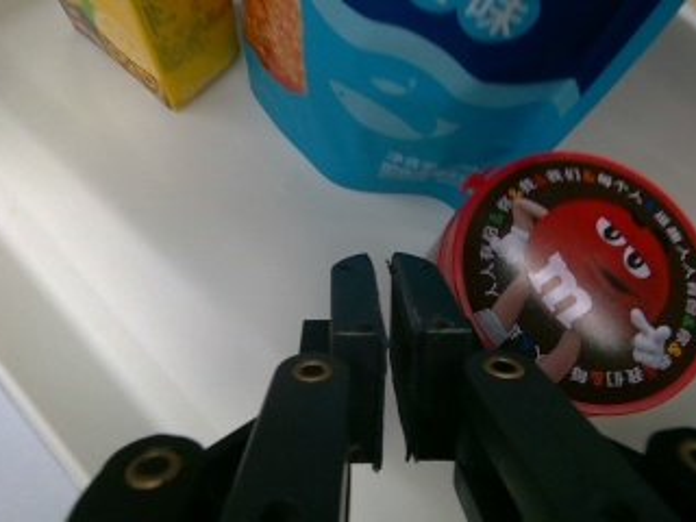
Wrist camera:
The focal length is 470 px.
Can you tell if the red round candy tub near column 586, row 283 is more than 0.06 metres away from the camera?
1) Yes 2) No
1)
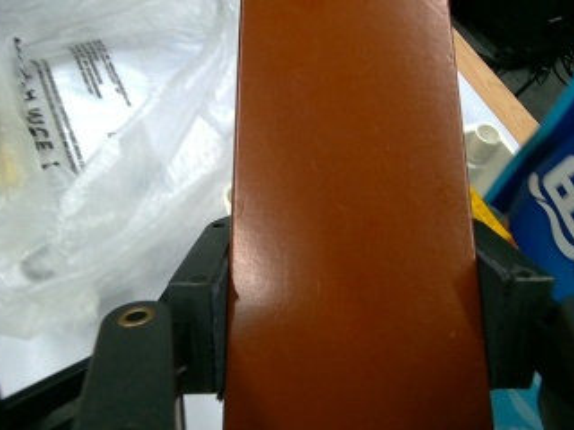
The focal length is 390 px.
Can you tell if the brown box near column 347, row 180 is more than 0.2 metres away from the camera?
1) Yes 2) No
2)
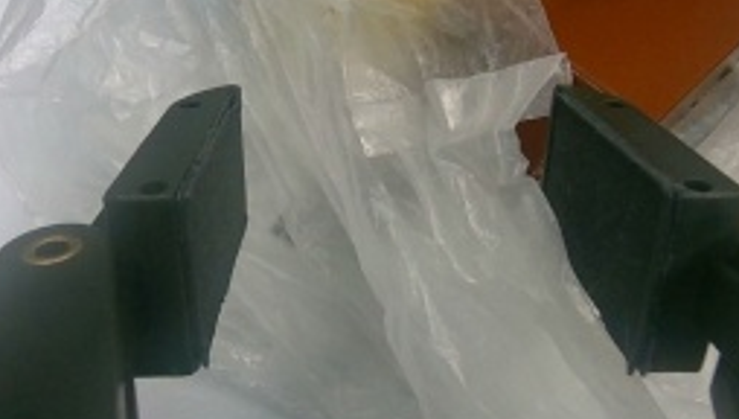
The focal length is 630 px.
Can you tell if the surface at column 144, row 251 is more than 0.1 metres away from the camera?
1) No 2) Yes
1)
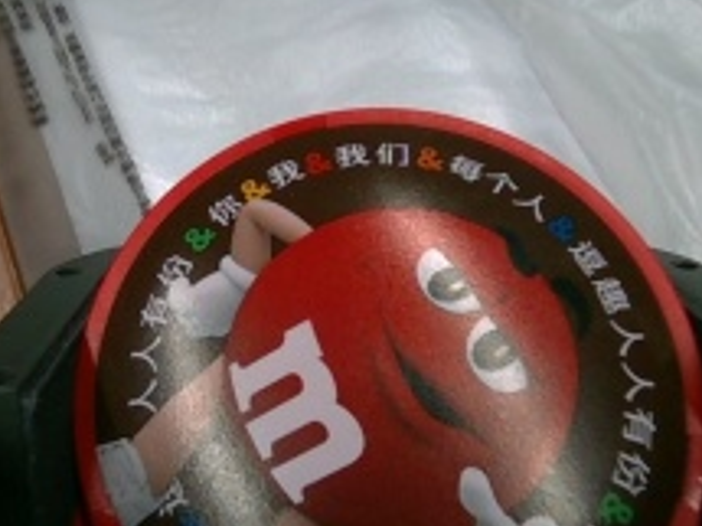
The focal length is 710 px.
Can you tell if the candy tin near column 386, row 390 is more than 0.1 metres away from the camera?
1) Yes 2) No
2)
